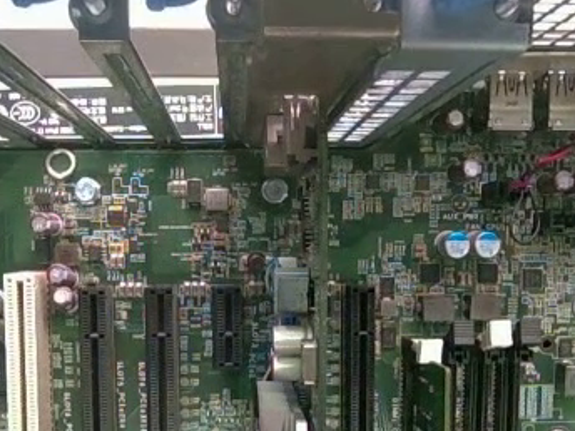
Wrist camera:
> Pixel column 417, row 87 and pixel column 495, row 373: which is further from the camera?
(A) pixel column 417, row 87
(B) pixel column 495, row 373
(B)
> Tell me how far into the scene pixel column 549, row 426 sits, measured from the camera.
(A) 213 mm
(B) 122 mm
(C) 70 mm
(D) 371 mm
(A)
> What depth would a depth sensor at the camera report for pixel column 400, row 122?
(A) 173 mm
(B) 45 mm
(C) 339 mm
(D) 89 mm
(A)
